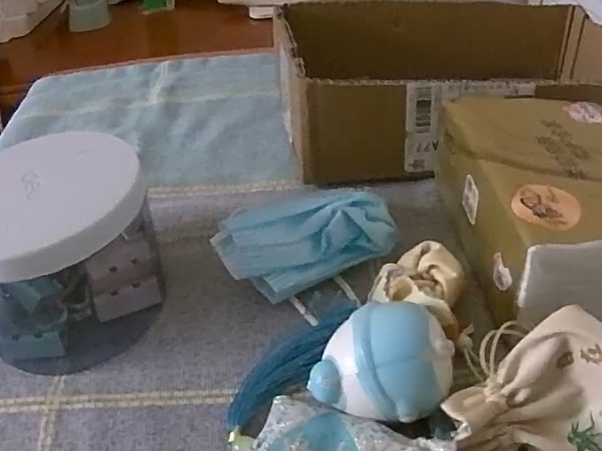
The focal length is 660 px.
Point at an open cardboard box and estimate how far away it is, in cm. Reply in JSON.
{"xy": [460, 85], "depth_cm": 34.4}
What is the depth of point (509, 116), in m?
0.323
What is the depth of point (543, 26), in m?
0.457
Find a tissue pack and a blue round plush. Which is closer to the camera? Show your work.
Tissue pack: at (571, 214), depth ≈ 26.3 cm
Blue round plush: at (389, 362), depth ≈ 23.0 cm
Comparison: 23.0 < 26.3
Answer: blue round plush
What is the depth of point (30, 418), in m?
0.258
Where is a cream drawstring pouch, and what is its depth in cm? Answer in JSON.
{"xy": [562, 407], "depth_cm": 23.6}
